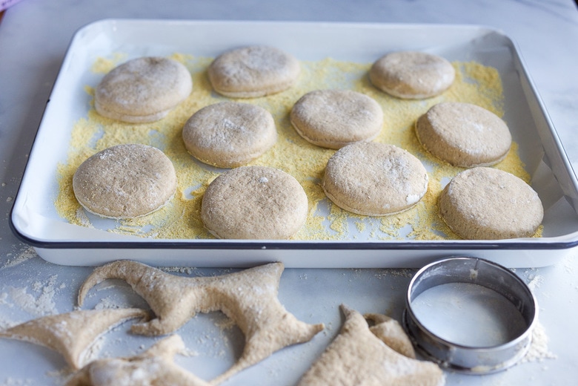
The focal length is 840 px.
Measure the width of the round cutter ring from the image.
Options: 0.043 m | 0.092 m | 0.193 m | 0.021 m
0.092 m
Estimate, in the real 3D scene, the distance from the round cutter ring at (459,350) to the floured dough round at (374,179).
Options: 0.103 m | 0.172 m
0.172 m
